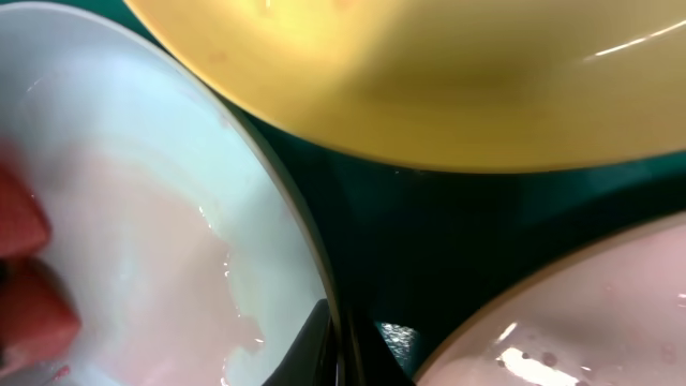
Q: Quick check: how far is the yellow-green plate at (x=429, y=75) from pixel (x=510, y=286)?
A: 5.6 cm or so.
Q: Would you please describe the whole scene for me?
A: A close-up view shows a white dish on the left with red objects at its edge, a yellow dish at the top and a pale pinkish dish at the lower right. They sit on a dark green surface. The dark tips of a gripper reach in from the bottom, by the rim of the white dish.
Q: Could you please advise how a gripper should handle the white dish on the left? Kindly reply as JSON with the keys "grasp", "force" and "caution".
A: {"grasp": "pinch the rim with one finger on each side", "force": "gentle but firm, as the surface looks smooth and may be slippery", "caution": "keep it level so that the contents do not spill"}
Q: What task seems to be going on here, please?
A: The gripper seems to be grasping the white dish by its rim, perhaps to move it.
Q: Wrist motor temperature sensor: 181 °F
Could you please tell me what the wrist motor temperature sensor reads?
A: The wrist motor temperature sensor reads 181 °F.
